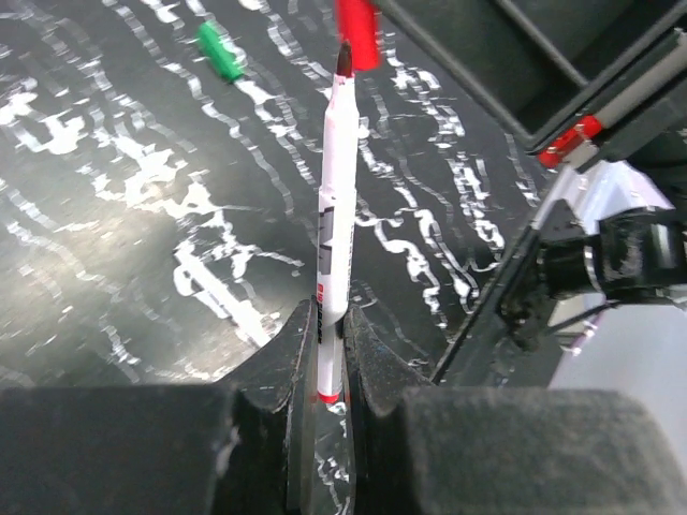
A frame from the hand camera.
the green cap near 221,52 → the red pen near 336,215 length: 9.6 inches
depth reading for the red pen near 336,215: 4.5 inches
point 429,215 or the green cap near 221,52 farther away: Point 429,215
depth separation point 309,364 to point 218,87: 7.6 inches
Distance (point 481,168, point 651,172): 11.2 inches
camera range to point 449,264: 15.9 inches
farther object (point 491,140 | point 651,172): Point 491,140
